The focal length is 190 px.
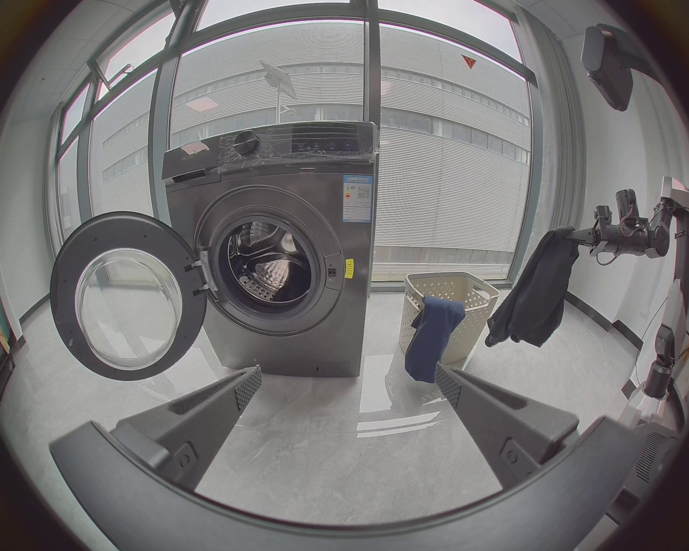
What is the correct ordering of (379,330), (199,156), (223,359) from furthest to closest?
(379,330), (223,359), (199,156)

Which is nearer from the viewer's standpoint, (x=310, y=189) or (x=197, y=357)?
(x=310, y=189)

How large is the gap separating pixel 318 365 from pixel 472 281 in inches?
30.69

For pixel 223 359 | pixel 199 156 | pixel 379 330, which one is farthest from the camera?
pixel 379 330

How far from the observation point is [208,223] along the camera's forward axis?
431 millimetres

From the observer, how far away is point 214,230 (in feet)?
1.45

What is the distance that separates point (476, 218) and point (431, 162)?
1.816 feet

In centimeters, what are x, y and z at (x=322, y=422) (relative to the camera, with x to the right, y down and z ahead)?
(-7.6, 49.2, 52.3)

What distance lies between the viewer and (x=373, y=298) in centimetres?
125.8

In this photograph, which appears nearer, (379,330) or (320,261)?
(320,261)

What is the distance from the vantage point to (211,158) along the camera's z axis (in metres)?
0.35

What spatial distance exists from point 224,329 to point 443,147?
1.55m

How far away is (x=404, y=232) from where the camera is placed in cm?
123.6

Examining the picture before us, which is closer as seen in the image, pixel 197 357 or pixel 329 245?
pixel 329 245

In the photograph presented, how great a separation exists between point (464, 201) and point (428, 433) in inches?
54.91

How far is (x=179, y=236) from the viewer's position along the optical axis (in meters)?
0.39

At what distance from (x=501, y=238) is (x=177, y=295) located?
2.04 meters

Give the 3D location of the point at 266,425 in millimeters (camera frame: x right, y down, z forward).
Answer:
(-263, 502, 490)

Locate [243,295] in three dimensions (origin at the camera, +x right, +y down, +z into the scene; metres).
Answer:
(-0.337, 0.069, 0.577)

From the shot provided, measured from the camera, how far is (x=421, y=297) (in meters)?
0.61

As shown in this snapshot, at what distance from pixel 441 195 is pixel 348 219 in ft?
3.43

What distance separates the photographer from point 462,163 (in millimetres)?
1037

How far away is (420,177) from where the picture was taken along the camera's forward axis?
1.08m
